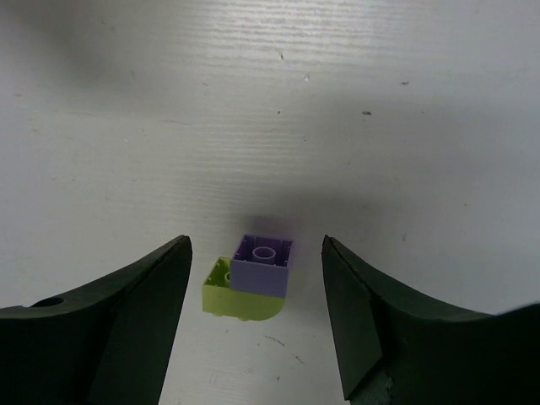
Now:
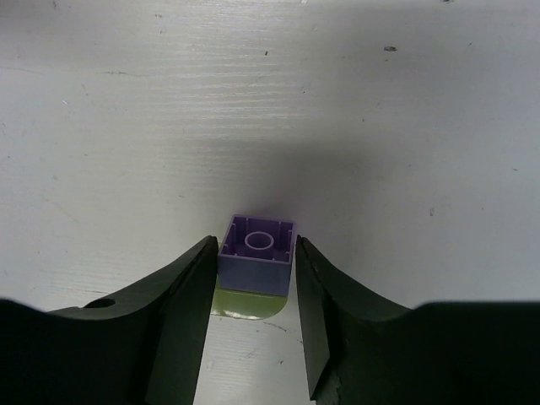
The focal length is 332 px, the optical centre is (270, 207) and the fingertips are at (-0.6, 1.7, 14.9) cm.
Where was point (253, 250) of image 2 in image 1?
[258, 259]
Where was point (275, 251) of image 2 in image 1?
[277, 262]
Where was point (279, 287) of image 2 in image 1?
[279, 289]
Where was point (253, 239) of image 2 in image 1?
[259, 251]
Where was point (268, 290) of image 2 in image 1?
[270, 292]
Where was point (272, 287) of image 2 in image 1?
[273, 289]
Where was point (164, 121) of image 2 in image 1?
[199, 158]
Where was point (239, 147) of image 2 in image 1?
[253, 179]
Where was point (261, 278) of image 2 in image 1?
[265, 280]
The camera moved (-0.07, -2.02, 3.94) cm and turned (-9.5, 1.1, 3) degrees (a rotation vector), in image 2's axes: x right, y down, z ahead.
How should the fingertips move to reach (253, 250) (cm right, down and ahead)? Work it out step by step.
In image 1: (258, 259)
Lens distortion: small
Corrected for the turn = (258, 259) rotated by (9.5, -1.1, -3) degrees = (253, 204)
Parallax in y = 204 - 250 = -46 px
Pixels from centre = 204 - 207 = -3 px
Depth = (focal length * move down - pixels from centre * move ahead) / parallax = (332 * (-2.02) - (-3) * 3.94) / (-46) = (-670.64 - (-11.82)) / (-46) = -658.82 / (-46) = 14.3 cm
Right of the camera = (x - centre x) * depth / focal length = (253 - 270) * 14.3 / 332 = -0.7 cm
Down from the camera = (y - centre y) * depth / focal length = (250 - 207) * 14.3 / 332 = 1.9 cm
From the fingertips = (right, down, depth) - fingertips = (-0.7, 1.9, 14.3) - (-0.6, 1.7, 14.9) = (-0.1, 0.2, -0.6) cm
Would the fingertips close on that exact spot? yes
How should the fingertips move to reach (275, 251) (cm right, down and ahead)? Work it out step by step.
In image 1: (277, 262)
Lens distortion: small
Corrected for the turn = (277, 262) rotated by (9.5, -1.1, -3) degrees = (272, 206)
Parallax in y = 206 - 251 = -45 px
Pixels from centre = 206 - 207 = -1 px
Depth = (focal length * move down - pixels from centre * move ahead) / parallax = (332 * (-2.02) - (-1) * 3.94) / (-45) = (-670.64 - (-3.94)) / (-45) = -666.7 / (-45) = 14.8 cm
Right of the camera = (x - centre x) * depth / focal length = (275 - 270) * 14.8 / 332 = 0.2 cm
Down from the camera = (y - centre y) * depth / focal length = (251 - 207) * 14.8 / 332 = 2.0 cm
From the fingertips = (right, down, depth) - fingertips = (0.2, 2.0, 14.8) - (-0.6, 1.7, 14.9) = (0.8, 0.3, -0.1) cm
Would the fingertips close on that exact spot? yes
